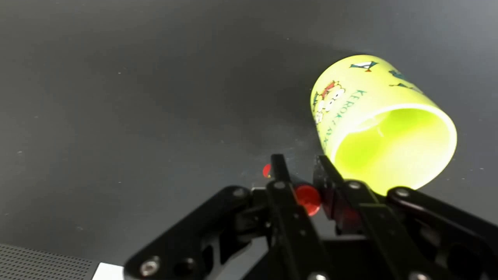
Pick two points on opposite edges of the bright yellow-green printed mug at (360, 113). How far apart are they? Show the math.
True size ≈ 12.7 cm
Endpoints: (319, 76), (432, 179)
Size in the image = √((432 − 319)² + (179 − 76)²) = 153 px
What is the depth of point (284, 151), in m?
0.331
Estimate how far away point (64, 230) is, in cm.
42.2
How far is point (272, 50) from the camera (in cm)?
26.0
